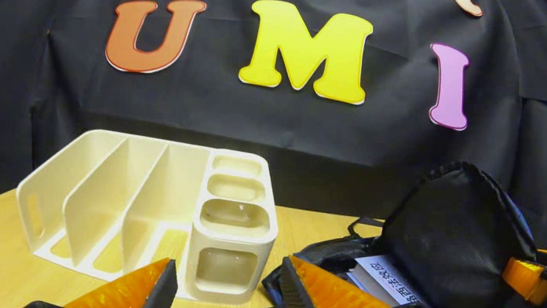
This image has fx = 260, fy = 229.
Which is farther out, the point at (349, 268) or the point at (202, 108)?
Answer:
The point at (202, 108).
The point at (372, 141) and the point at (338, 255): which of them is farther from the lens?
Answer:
The point at (372, 141).
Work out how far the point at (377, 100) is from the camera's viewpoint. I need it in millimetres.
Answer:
638 mm.
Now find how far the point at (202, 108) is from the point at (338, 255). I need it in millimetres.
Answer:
507 mm.
